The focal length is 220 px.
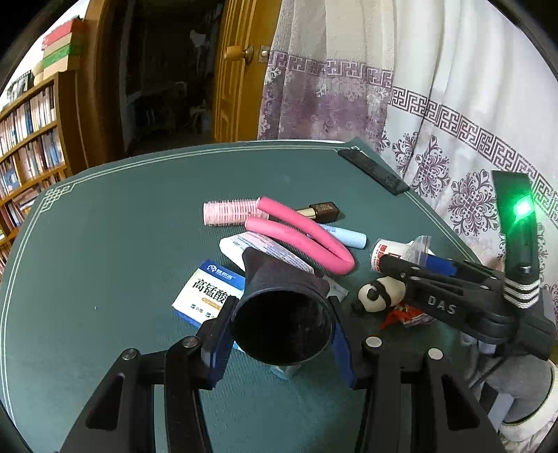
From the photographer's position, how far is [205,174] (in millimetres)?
299

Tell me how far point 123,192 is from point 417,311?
388 mm

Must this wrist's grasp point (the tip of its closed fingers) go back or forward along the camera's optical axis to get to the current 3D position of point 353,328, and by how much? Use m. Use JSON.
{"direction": "back", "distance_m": 0.048}

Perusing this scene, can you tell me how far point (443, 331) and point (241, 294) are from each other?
22.3 cm

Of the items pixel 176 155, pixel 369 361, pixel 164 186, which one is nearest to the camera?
pixel 369 361

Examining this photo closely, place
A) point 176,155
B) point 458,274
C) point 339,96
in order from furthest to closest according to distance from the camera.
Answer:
point 339,96, point 176,155, point 458,274

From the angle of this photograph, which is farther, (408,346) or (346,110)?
(346,110)

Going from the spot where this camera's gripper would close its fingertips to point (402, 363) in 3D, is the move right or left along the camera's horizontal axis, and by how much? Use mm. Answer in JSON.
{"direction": "right", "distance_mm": 46}

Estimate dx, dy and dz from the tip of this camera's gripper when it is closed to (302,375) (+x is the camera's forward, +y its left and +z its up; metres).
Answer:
(0.011, -0.015, -0.064)

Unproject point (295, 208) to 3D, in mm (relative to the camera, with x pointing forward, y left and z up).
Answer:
(276, -16, 47)

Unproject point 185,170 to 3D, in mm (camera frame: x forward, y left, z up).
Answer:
(297, 153, 117)

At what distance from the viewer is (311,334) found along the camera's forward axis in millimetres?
106

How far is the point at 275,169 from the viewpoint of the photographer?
1.117 feet

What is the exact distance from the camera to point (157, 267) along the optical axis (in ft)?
0.596

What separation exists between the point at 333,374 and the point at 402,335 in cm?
8.3

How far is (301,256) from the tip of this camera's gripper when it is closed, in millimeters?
92

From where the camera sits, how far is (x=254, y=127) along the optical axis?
0.558 meters

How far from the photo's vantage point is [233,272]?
0.173 m

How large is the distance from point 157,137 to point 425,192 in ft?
9.615

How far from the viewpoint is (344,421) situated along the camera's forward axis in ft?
0.381

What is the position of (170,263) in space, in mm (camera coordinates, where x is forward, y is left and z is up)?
(187, 108, -18)

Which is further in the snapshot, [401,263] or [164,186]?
[164,186]

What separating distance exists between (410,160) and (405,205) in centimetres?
12.6

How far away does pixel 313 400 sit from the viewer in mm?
128

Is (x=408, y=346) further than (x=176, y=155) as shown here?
No

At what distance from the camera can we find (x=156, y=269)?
0.180m

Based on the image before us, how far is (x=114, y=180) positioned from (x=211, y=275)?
0.265 meters
